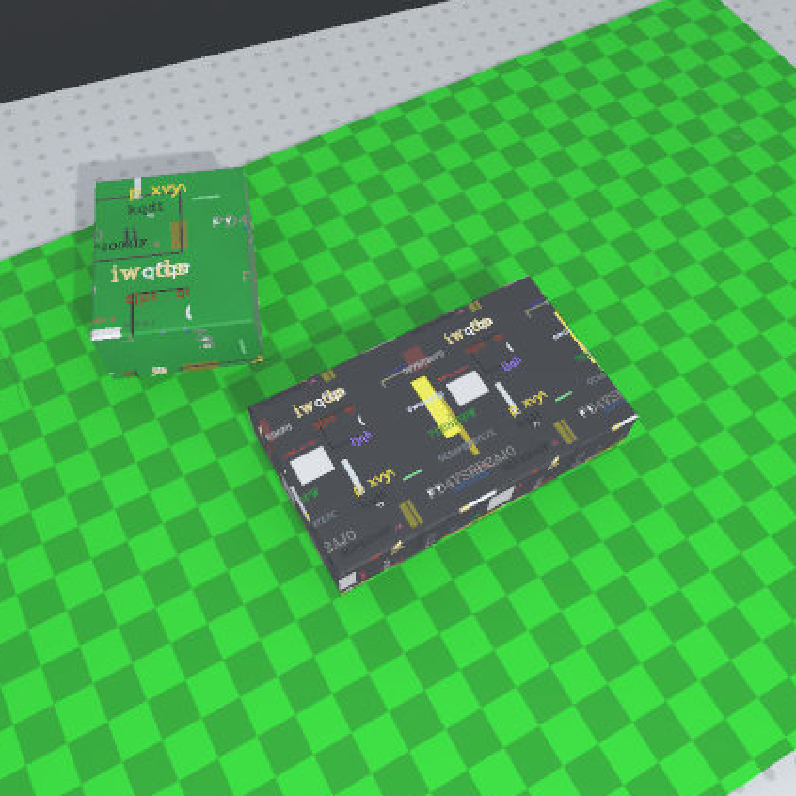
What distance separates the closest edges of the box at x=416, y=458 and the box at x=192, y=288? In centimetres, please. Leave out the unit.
2.3

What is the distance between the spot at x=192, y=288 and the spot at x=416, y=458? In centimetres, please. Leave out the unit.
9.3

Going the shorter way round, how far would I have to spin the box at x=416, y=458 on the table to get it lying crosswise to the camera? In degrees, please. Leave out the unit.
30

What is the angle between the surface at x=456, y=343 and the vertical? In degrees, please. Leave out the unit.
90

